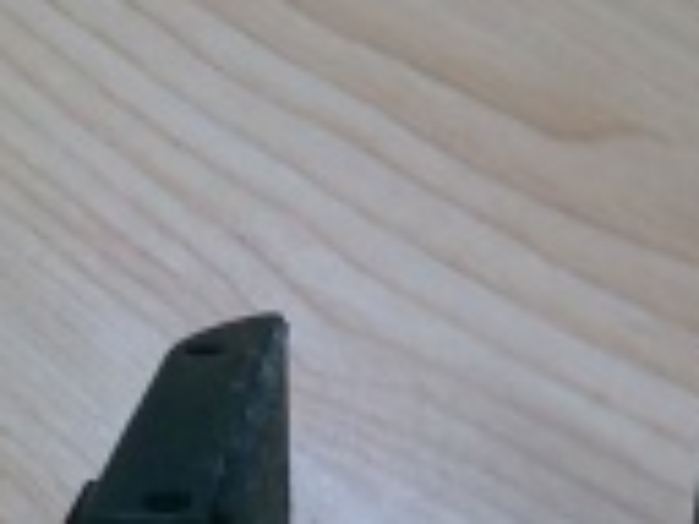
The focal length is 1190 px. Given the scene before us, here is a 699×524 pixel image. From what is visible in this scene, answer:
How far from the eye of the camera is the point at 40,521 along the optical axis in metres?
0.14

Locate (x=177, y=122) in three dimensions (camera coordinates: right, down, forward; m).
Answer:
(-0.026, -0.021, 0.183)

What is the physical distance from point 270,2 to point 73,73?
0.04 meters

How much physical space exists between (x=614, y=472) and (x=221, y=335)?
68 millimetres

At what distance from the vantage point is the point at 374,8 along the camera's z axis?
20.7cm

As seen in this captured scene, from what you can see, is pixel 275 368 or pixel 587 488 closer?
pixel 275 368

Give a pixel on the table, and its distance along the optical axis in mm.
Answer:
(488, 515), 142 mm

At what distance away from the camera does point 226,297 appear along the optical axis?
0.16m

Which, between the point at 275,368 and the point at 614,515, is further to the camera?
the point at 614,515

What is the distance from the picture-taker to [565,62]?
20.2 centimetres

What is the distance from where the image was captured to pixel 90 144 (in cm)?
17.9

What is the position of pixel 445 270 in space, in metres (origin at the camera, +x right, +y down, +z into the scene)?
(0.014, 0.001, 0.169)

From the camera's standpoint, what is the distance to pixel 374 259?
0.553ft

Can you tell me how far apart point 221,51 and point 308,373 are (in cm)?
6.5

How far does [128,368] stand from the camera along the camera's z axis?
15.2 cm

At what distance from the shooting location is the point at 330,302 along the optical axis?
6.40 inches

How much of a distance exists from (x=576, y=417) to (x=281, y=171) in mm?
58
